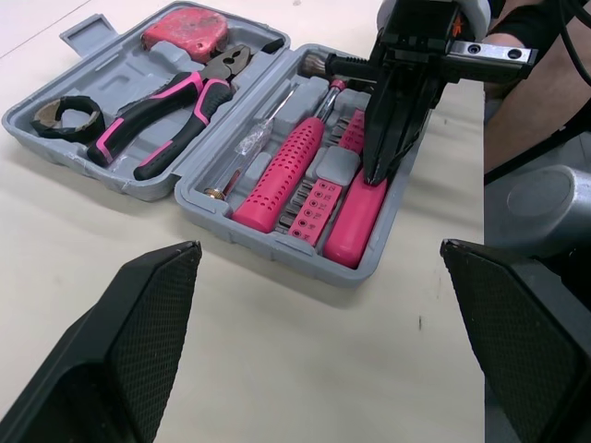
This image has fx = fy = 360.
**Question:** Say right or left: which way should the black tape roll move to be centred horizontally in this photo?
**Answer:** right

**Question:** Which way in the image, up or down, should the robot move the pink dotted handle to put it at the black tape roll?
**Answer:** up

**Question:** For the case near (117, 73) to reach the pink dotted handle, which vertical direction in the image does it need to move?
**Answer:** down

